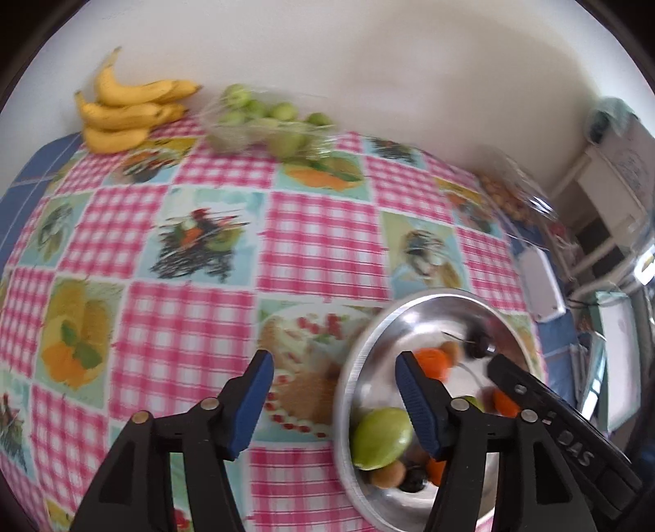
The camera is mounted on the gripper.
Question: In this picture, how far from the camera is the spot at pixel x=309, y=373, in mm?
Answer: 188

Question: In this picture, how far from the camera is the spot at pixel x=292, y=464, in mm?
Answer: 151

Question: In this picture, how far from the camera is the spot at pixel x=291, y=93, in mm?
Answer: 300

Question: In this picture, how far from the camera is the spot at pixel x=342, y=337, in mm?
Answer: 208

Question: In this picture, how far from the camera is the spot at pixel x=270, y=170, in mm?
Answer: 276

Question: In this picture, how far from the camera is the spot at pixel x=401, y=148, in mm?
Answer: 385

